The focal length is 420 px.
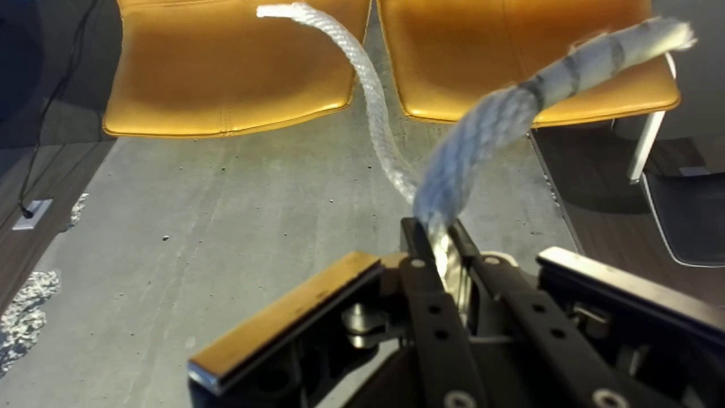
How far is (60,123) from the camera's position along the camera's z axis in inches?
69.94

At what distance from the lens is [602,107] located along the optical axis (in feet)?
1.715

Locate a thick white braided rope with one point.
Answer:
[371,96]

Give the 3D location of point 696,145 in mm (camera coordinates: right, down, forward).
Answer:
(1150, -201, 1426)

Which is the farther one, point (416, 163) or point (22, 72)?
point (22, 72)

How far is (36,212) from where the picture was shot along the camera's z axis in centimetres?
158.0

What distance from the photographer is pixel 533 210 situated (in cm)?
55.2

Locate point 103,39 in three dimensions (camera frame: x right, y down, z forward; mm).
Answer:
(-929, -593, 1498)

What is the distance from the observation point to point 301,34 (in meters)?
0.621

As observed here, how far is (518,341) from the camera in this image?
0.310 ft

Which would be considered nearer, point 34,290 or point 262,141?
point 34,290

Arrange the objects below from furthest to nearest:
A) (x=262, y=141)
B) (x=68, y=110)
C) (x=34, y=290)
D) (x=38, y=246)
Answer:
(x=68, y=110), (x=38, y=246), (x=262, y=141), (x=34, y=290)

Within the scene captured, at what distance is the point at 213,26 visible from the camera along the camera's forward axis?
66.0 cm

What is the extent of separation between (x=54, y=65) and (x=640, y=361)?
78.99 inches

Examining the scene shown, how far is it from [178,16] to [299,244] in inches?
17.04

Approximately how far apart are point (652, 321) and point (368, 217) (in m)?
0.479

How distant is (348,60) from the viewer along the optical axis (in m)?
0.558

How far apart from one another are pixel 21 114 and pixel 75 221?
1.542 meters
